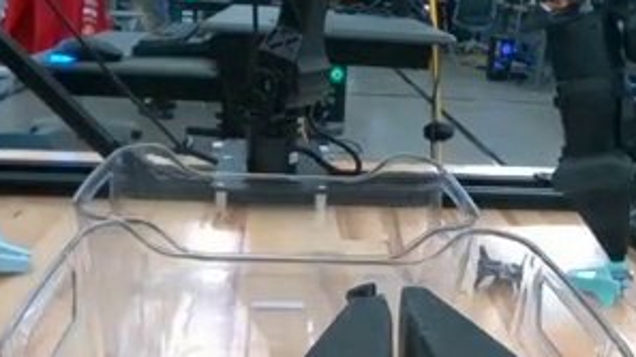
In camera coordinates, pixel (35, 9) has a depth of 313.8 centimetres.
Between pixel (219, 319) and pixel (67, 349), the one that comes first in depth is pixel (67, 349).
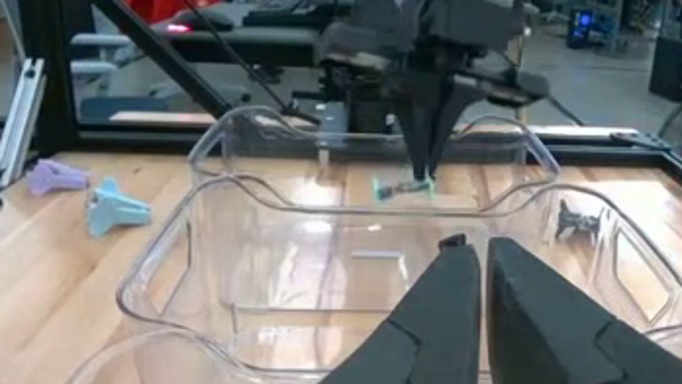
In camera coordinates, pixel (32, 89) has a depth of 72.5 centimetres.
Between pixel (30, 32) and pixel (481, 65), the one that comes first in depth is pixel (481, 65).
